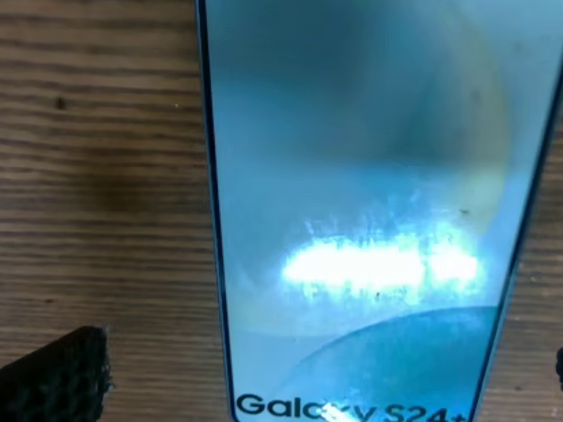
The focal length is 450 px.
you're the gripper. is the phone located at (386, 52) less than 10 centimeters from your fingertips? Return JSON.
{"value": true}

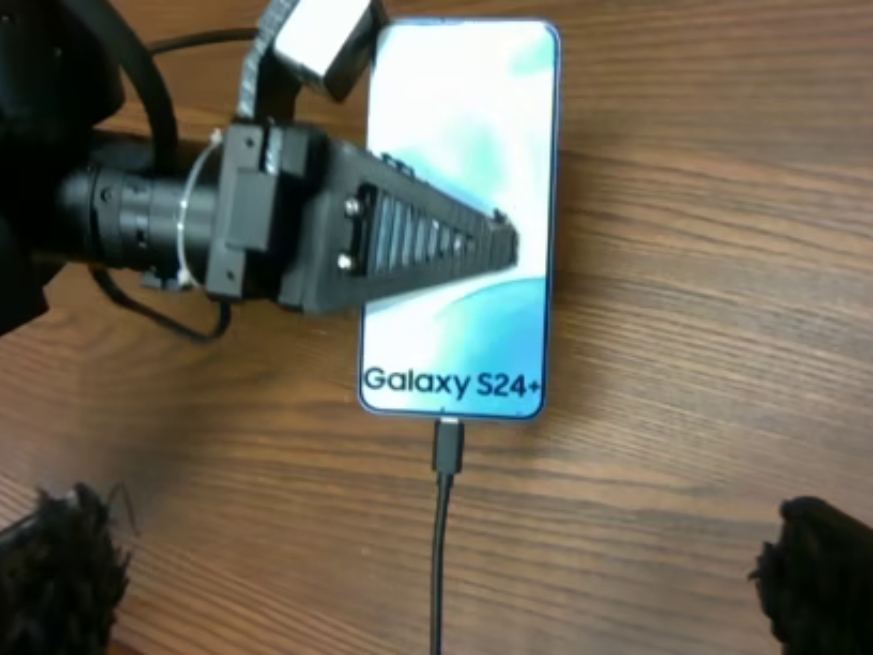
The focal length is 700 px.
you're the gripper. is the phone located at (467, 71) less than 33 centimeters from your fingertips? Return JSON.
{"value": true}

